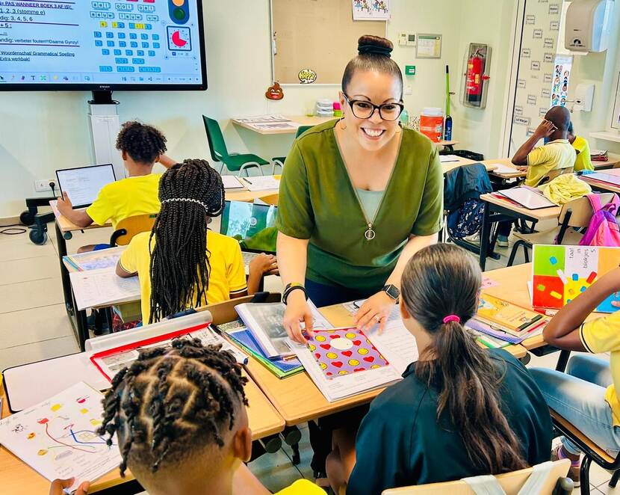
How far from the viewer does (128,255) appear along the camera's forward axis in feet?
6.47

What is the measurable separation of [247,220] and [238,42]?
10.7ft

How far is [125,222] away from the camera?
2594mm

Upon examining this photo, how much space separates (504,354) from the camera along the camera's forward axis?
1203 millimetres

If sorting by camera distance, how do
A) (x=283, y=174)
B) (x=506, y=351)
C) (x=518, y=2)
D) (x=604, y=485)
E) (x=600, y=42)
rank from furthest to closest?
1. (x=518, y=2)
2. (x=600, y=42)
3. (x=604, y=485)
4. (x=283, y=174)
5. (x=506, y=351)

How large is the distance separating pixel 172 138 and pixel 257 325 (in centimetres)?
423

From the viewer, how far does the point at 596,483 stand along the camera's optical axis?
204 centimetres

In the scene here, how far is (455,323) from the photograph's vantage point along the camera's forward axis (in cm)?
109

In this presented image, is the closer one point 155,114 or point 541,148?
point 541,148

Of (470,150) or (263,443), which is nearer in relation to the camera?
(263,443)

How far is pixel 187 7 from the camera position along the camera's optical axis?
190 inches

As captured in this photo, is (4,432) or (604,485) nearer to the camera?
(4,432)

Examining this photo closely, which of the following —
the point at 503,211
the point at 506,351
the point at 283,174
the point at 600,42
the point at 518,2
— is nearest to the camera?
the point at 506,351

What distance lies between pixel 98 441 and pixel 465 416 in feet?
2.66

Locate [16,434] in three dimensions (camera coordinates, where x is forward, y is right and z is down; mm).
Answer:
(1224, -680, 433)

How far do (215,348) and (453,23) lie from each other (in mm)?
6518

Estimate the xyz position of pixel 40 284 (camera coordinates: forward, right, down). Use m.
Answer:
(3.79, -1.93, 0.27)

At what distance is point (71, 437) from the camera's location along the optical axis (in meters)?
1.21

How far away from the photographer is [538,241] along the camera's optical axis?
351 centimetres

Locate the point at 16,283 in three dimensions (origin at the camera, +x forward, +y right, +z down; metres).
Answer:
(3.81, -2.11, 0.26)

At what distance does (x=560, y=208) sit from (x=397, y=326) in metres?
2.24

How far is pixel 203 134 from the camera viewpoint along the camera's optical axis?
555 cm

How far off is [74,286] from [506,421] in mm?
1711
